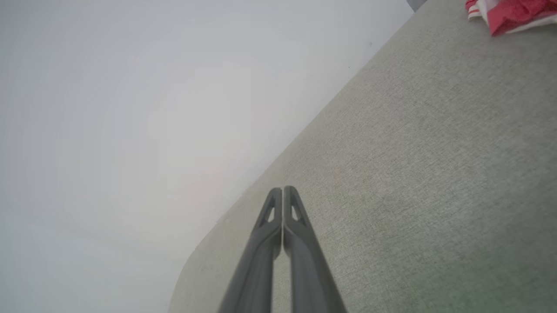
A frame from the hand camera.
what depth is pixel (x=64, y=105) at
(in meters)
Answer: It's about 0.487 meters away.
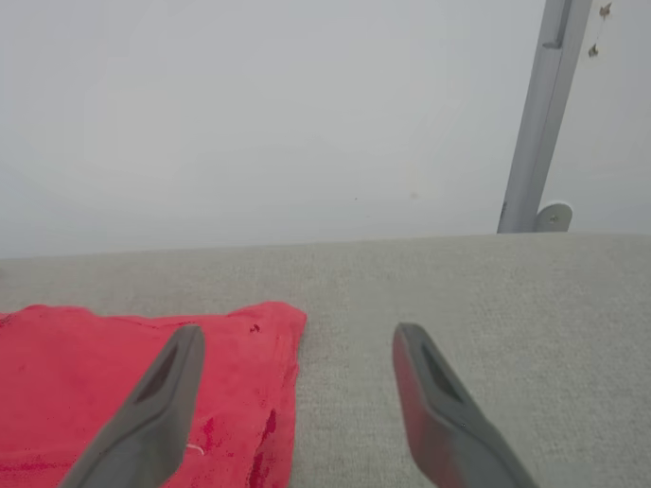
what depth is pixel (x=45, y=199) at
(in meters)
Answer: It's about 0.540 meters away.
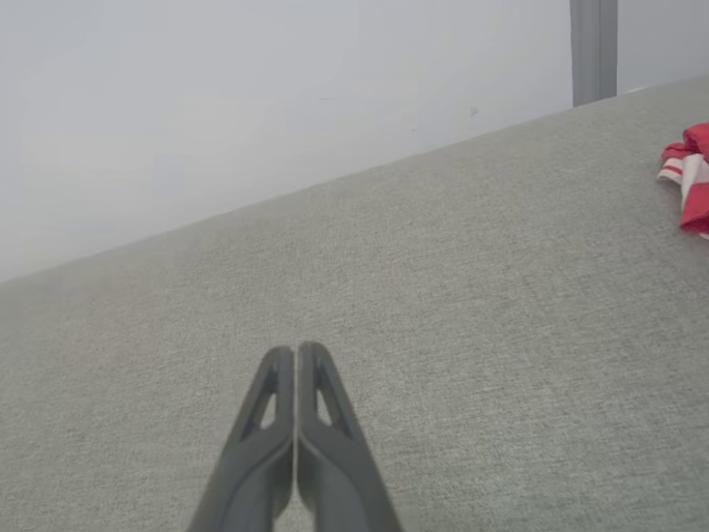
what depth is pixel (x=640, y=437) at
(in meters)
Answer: It's about 0.188 meters away.
